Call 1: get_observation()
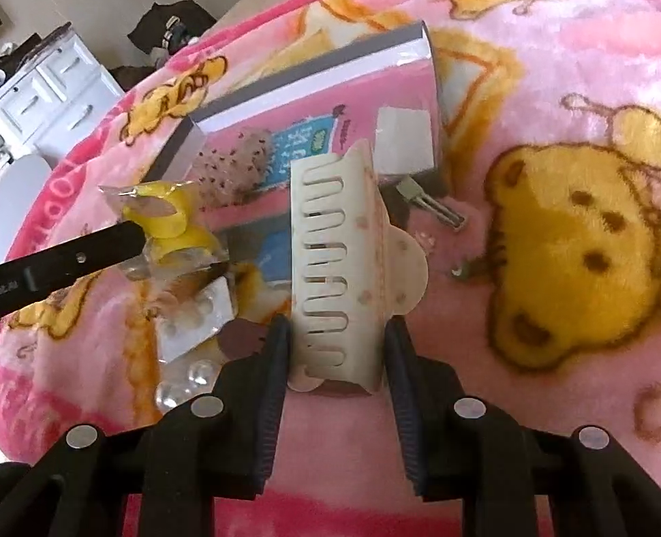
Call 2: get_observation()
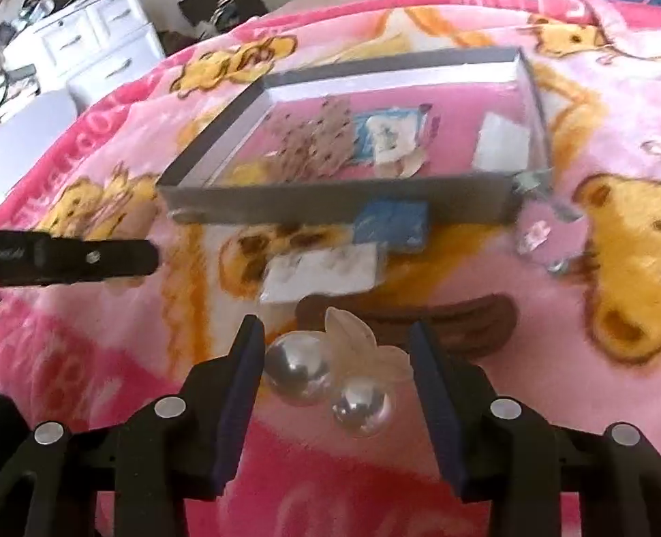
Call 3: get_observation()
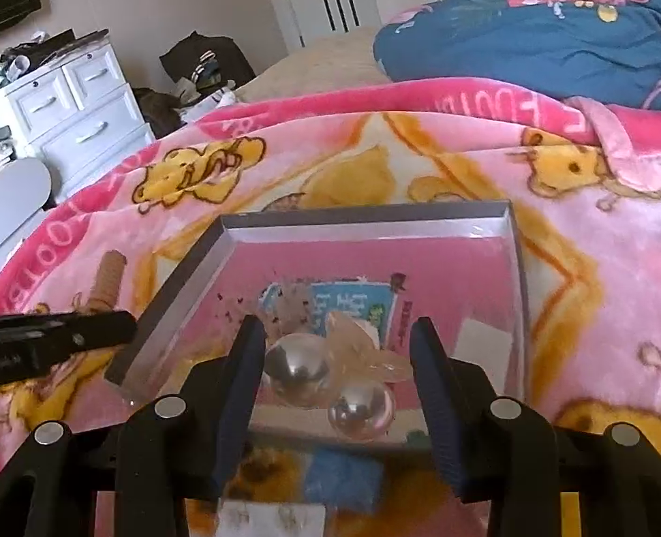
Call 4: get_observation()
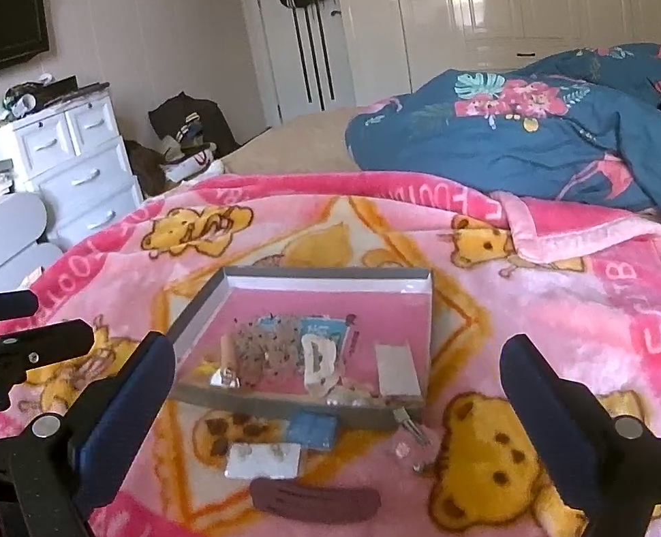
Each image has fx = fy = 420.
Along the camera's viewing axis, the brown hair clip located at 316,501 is 11.8 inches out.
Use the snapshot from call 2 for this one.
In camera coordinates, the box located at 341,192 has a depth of 10.4 inches.
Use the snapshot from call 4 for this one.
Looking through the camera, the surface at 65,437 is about 2.8 inches away.
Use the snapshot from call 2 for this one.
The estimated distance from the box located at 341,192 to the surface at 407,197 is 1.7 inches.
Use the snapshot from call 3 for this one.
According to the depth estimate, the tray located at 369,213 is 15.4 inches from the camera.
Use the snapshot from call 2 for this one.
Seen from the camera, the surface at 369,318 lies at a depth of 8.0 inches.
